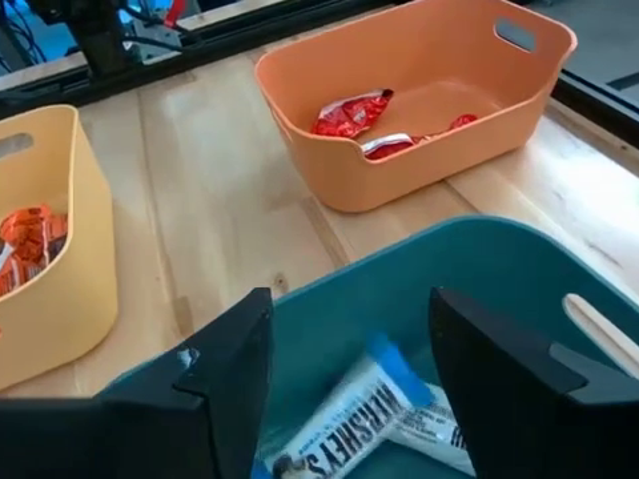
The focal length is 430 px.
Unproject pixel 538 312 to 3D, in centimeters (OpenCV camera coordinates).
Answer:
(9.6, 3.2, 18.8)

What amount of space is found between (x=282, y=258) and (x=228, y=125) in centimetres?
19.0

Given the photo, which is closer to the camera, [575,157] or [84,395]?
[84,395]

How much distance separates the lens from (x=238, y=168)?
14.80 inches

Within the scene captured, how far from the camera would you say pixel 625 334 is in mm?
154

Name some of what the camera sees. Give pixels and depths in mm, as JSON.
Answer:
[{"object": "blue-and-white bar", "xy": [362, 413], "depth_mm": 195}]

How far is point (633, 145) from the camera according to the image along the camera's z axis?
31.2 cm

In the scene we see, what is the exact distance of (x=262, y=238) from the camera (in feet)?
1.028

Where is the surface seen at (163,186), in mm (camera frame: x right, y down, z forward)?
(-136, -46, 377)

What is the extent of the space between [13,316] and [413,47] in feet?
1.147

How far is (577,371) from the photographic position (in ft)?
0.213

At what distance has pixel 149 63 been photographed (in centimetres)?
51.1

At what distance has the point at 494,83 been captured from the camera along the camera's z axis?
0.359m

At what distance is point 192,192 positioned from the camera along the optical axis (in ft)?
1.194

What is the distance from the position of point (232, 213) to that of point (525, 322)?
22.2 centimetres

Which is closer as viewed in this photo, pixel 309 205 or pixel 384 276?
pixel 384 276

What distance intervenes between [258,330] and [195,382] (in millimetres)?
24

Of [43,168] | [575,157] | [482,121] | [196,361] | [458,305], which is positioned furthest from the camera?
[43,168]
